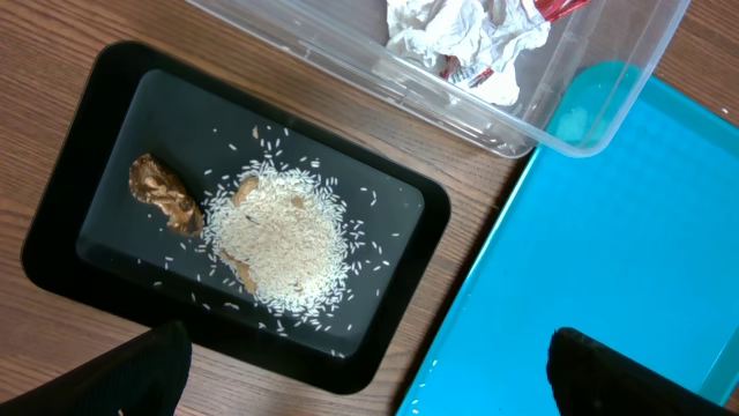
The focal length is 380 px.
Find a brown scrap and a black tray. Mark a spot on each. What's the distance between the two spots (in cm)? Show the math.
Brown scrap: at (155, 185), depth ≈ 27.3 cm
Black tray: at (157, 109), depth ≈ 28.7 cm
Difference across the image ≈ 6.0 cm
Depth difference = 28.7 - 27.3 = 1.4 cm
Total distance = sqrt(difference across the image^2 + depth difference^2) = sqrt(6.0^2 + 1.4^2) = 6.2 cm
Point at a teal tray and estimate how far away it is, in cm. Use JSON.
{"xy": [606, 261], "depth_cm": 34.9}
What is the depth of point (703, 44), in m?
0.334
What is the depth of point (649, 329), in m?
0.365
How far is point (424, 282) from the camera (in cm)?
33.5
